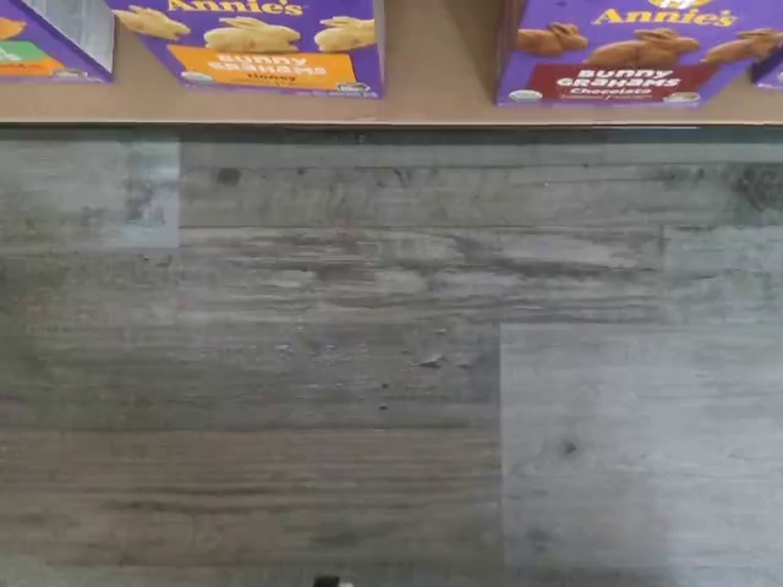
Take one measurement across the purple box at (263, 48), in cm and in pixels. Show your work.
True span: about 13.6 cm
Opposite edges: (151, 48), (382, 48)
Apparent span = 382 - 151 = 231 px
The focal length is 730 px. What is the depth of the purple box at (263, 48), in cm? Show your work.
Distance from the camera = focal length * true span / apparent span = 730 * 13.6 / 231 = 43.0 cm
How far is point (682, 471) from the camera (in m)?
0.562
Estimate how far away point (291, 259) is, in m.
0.572
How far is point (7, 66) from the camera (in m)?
0.473
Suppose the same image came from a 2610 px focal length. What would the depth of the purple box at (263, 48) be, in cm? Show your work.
Distance from the camera = focal length * true span / apparent span = 2610 * 13.6 / 231 = 153.7 cm
